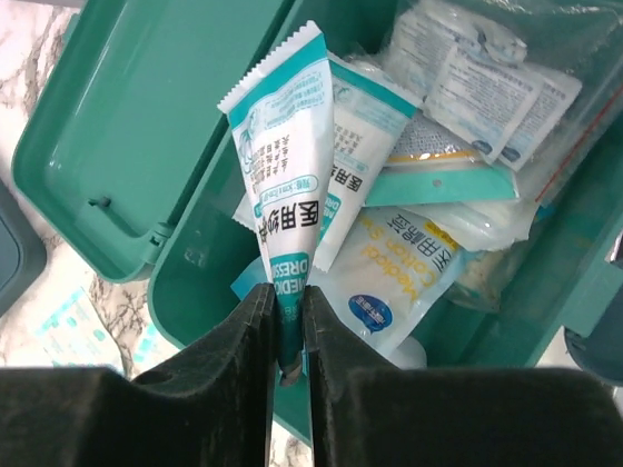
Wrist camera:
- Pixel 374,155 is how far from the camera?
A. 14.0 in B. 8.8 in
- B.
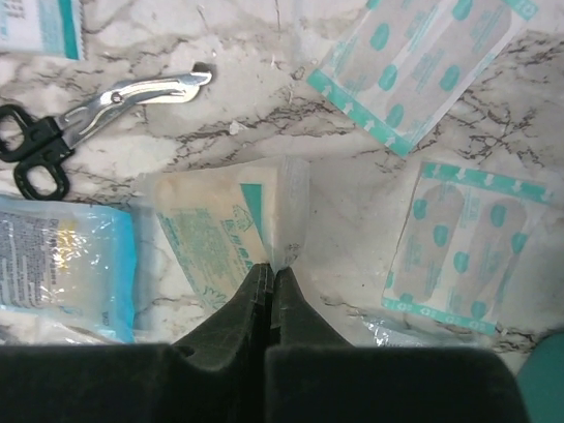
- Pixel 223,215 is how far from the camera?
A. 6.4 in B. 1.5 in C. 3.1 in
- A.
